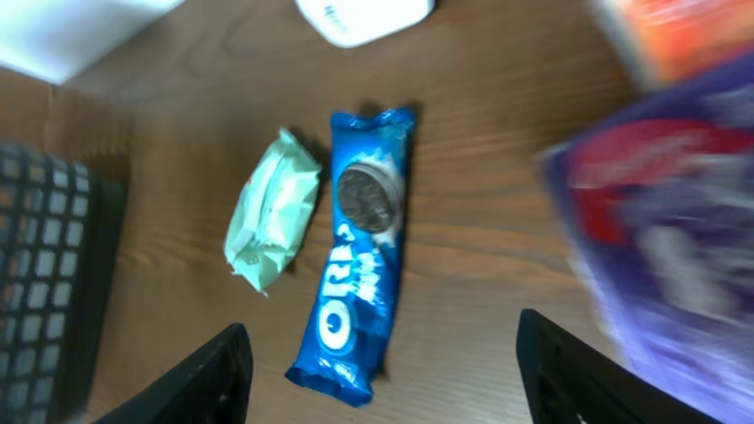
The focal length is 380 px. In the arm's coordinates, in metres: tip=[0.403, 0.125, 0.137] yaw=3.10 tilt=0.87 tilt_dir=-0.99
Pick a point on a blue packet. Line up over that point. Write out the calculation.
Blue packet: at (336, 366)
Where the gripper would land: (521, 327)
Offset right in the image ≈ -0.106 m
Offset up in the image ≈ -0.026 m
Image right, in the arm's axes = (cos(yaw), sin(yaw)) = (cos(3.10), sin(3.10)) = (-0.999, 0.042)
Image up, in the arm's axes = (-sin(yaw), cos(yaw)) = (-0.042, -0.999)
Move = offset right × image right + offset up × image up = -0.106 × (-0.999, 0.042) + (-0.026) × (-0.042, -0.999) = (0.107, 0.022) m
Target = tip + move = (0.403, 0.125) + (0.107, 0.022) = (0.510, 0.147) m
Length of the move = √(0.107² + 0.022²) = 0.109 m
Lined up already (within 0.02 m)? 0.109 ≥ 0.02, so no
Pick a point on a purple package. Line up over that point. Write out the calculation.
Purple package: at (650, 177)
Where the gripper would land: (521, 327)
Offset right in the image ≈ 0.066 m
Offset up in the image ≈ 0.057 m
Image right, in the arm's axes = (cos(yaw), sin(yaw)) = (cos(3.10), sin(3.10)) = (-0.999, 0.042)
Image up, in the arm's axes = (-sin(yaw), cos(yaw)) = (-0.042, -0.999)
Move = offset right × image right + offset up × image up = 0.066 × (-0.999, 0.042) + 0.057 × (-0.042, -0.999) = (-0.068, -0.054) m
Target = tip + move = (0.403, 0.125) + (-0.068, -0.054) = (0.335, 0.071) m
Length of the move = √((-0.068)² + (-0.054)²) = 0.087 m
Lined up already (within 0.02 m)? 0.087 ≥ 0.02, so no
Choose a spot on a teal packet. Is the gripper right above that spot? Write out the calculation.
Teal packet: at (278, 193)
Where the gripper would land: (521, 327)
Offset right in the image ≈ -0.155 m
Offset up in the image ≈ 0.091 m
Image right, in the arm's axes = (cos(yaw), sin(yaw)) = (cos(3.10), sin(3.10)) = (-0.999, 0.042)
Image up, in the arm's axes = (-sin(yaw), cos(yaw)) = (-0.042, -0.999)
Move = offset right × image right + offset up × image up = -0.155 × (-0.999, 0.042) + 0.091 × (-0.042, -0.999) = (0.151, -0.097) m
Target = tip + move = (0.403, 0.125) + (0.151, -0.097) = (0.554, 0.028) m
Length of the move = √(0.151² + (-0.097)²) = 0.179 m
Lined up (within 0.02 m)? 0.179 ≥ 0.02, so no
